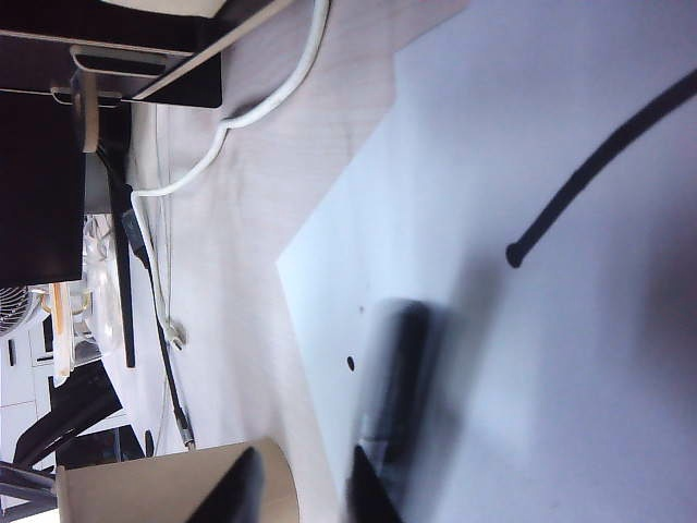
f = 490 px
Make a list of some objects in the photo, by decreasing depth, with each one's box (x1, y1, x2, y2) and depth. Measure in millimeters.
- black cable: [505, 70, 697, 268]; 109 mm
- white paper sheet: [278, 0, 697, 522]; 108 mm

